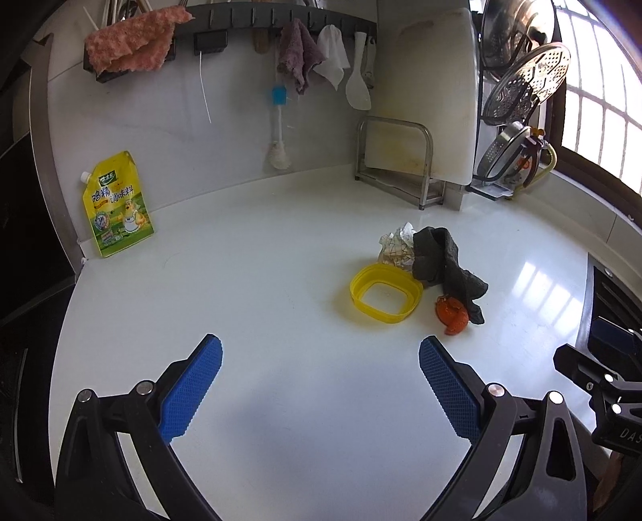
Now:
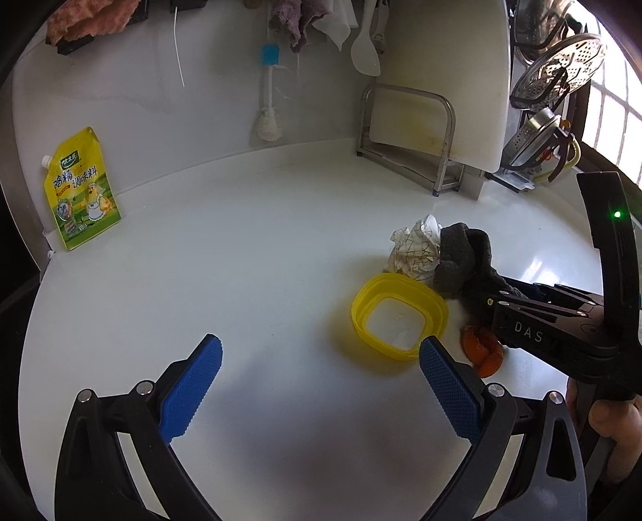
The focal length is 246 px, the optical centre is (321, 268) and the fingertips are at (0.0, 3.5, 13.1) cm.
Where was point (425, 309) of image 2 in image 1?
[407, 290]
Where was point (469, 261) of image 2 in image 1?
[436, 254]
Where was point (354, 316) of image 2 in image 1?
[352, 291]
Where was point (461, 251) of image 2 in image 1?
[429, 248]
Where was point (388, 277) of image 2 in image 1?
[378, 267]
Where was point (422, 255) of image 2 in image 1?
[402, 254]
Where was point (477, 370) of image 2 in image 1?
[448, 329]
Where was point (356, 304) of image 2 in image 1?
[353, 284]
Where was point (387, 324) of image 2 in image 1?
[378, 300]
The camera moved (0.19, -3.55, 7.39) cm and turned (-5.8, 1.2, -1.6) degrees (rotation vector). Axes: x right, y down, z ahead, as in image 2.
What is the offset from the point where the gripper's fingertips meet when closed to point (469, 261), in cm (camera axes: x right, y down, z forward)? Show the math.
In image 1: (436, 254)
Lens distortion: too large to triangulate
Depth ≈ 16.1 cm
Right of the camera ≈ 11.1 cm
Down from the camera ≈ -0.5 cm
Offset = (right, down, depth) - fingertips = (11.1, -0.5, 16.1) - (0.0, 3.5, 13.1) = (11.1, -4.0, 3.0) cm
Between the fingers? no
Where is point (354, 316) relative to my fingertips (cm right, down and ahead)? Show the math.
In image 1: (352, 291)
Lens distortion: small
Without the rotation = (352, 291) rotated by (5.8, -1.2, 1.6) degrees = (346, 267)
Shift in y = 267 - 316 = -49 px
Pixels from centre = 267 - 268 = -1 px
Depth = (focal length × move down - pixels from centre × move ahead) / shift = (246 × (-3.55) - (-1) × 7.39) / (-49) = (-873.3 - (-7.39)) / (-49) = -865.91 / (-49) = 17.7 cm
Right of the camera = (x - centre x) × depth / focal length = (354 - 321) × 17.7 / 246 = 2.4 cm
Down from the camera = (y - centre y) × depth / focal length = (316 - 268) × 17.7 / 246 = 3.5 cm
Offset = (right, down, depth) - fingertips = (2.4, 3.5, 17.7) - (0.0, 3.5, 13.1) = (2.4, 0.0, 4.6) cm
Between the fingers? no
